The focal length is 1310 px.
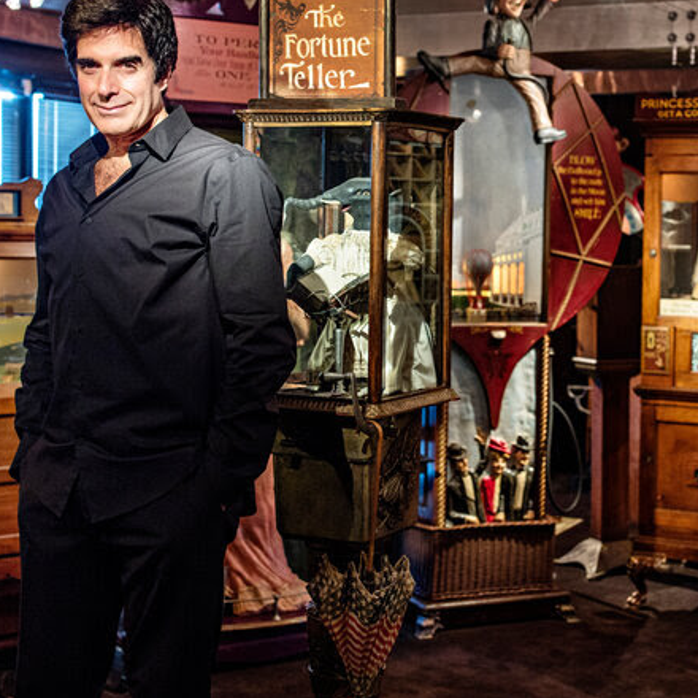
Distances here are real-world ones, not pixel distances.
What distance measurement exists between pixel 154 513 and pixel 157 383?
222 millimetres

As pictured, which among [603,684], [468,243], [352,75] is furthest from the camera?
[468,243]

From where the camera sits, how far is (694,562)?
607 cm

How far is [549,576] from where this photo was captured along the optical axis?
5505mm

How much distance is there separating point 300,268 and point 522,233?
238 cm

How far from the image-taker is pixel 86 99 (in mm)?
2386

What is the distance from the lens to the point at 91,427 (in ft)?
7.47

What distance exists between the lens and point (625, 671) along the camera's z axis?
4.81 meters

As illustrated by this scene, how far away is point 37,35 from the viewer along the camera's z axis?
945cm

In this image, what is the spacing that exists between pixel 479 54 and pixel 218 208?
10.6 feet

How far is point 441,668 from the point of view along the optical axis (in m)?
4.80

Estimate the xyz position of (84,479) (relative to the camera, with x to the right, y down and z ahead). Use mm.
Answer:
(-452, 224, 2256)

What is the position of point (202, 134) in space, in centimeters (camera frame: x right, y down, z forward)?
(-28, -41, 247)

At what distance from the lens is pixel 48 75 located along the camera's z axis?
9.83m

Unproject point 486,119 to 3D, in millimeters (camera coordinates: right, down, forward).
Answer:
(574, -959, 5461)

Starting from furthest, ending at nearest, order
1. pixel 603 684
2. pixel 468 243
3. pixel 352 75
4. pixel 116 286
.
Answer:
pixel 468 243 → pixel 603 684 → pixel 352 75 → pixel 116 286

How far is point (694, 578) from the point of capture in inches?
250

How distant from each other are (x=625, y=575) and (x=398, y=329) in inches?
132

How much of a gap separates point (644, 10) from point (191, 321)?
601cm

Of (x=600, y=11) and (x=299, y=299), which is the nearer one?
(x=299, y=299)

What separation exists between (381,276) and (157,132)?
3.24 ft

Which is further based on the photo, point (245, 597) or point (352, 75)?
point (245, 597)

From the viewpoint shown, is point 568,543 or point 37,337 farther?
point 568,543
